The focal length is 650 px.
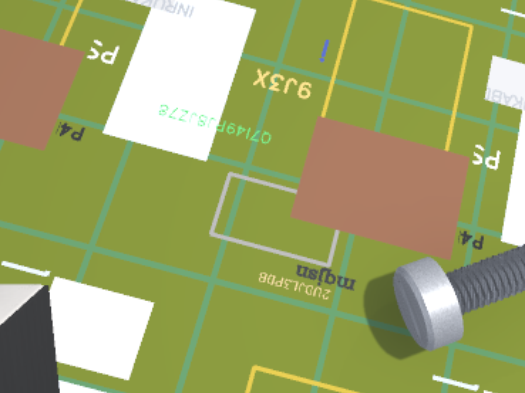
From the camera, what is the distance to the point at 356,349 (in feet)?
0.770

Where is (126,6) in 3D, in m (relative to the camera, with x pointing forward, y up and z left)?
(0.271, 0.078, 0.055)

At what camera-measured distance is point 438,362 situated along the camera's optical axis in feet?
0.767

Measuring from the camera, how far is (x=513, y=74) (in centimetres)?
26.6

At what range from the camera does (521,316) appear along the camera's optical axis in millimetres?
238

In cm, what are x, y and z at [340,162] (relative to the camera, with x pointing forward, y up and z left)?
(25.4, 1.3, -3.1)

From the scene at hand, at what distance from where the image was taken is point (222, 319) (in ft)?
0.777

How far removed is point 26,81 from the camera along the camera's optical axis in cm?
26.1

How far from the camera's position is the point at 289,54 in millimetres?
266

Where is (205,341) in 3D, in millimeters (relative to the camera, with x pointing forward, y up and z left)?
(235, -51, 20)

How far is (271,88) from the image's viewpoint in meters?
0.262

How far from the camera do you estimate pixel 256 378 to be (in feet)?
0.760
